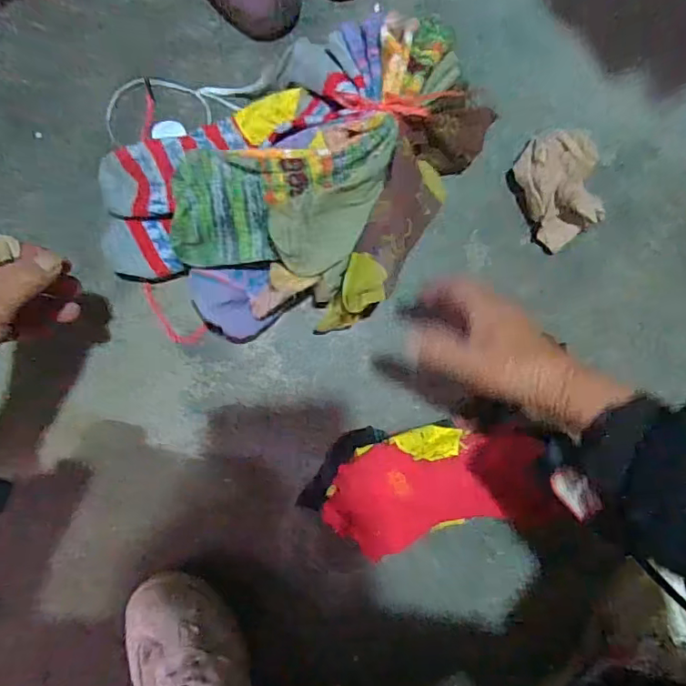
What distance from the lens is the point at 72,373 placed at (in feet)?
1.58

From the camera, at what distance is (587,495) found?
0.32 metres

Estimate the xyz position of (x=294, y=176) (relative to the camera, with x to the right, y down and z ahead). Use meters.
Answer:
(-0.037, -0.126, 0.403)

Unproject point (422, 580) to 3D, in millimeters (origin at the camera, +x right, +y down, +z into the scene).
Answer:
(73, 218, 493)

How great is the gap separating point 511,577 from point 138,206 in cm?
48.4

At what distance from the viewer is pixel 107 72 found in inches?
19.72

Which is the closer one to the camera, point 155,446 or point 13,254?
point 13,254

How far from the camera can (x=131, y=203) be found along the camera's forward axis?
468 mm

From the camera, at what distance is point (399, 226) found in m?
0.44

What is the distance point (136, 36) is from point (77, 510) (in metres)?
0.44

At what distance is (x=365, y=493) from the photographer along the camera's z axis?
17.90 inches

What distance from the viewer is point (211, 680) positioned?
1.421 feet

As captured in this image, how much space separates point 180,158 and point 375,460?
312 millimetres

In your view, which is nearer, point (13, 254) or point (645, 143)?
point (13, 254)

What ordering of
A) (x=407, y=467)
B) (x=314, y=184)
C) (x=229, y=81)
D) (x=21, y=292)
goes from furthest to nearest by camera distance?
(x=229, y=81) > (x=407, y=467) > (x=314, y=184) > (x=21, y=292)

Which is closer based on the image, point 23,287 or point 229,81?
point 23,287

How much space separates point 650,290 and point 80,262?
1.798ft

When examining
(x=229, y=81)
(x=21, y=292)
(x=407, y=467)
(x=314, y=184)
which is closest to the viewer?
(x=21, y=292)

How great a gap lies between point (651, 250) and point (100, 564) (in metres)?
0.60

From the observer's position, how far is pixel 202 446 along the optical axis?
0.49m

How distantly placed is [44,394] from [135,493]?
0.389ft

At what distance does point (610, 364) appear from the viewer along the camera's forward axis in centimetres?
53.9

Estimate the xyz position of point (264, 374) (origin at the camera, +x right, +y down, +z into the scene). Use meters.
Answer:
(-0.073, 0.029, 0.494)
